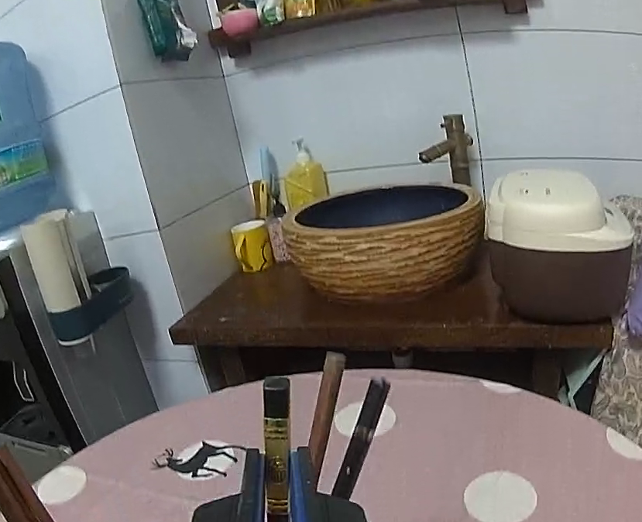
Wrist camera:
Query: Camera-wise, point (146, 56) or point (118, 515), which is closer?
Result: Point (118, 515).
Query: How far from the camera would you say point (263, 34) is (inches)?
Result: 40.2 inches.
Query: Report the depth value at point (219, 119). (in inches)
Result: 44.4 inches.
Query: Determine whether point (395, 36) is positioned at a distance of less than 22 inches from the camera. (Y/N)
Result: N.
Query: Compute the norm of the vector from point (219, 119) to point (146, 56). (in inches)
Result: 11.2 inches.
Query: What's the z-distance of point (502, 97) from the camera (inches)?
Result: 38.8 inches.
